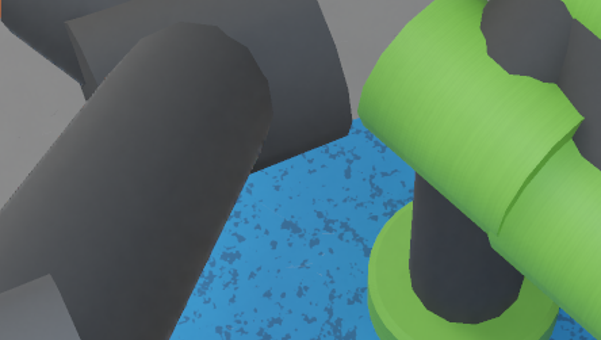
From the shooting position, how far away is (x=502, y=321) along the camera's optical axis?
2.995 feet

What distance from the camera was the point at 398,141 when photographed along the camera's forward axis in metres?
0.78

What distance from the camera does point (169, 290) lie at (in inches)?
17.38

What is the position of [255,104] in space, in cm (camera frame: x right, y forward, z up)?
(-1.4, 55.3, 2.0)

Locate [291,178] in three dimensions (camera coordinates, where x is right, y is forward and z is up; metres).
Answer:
(-0.005, 0.996, -0.005)

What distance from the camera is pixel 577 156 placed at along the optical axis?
0.74 meters

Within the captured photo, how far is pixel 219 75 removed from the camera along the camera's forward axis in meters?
0.54

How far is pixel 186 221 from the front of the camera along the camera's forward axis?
1.524 ft

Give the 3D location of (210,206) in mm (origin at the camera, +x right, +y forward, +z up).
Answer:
(-25, 488, -10)

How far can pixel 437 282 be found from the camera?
882mm

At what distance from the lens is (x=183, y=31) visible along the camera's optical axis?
1.857ft

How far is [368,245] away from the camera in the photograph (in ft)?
3.20
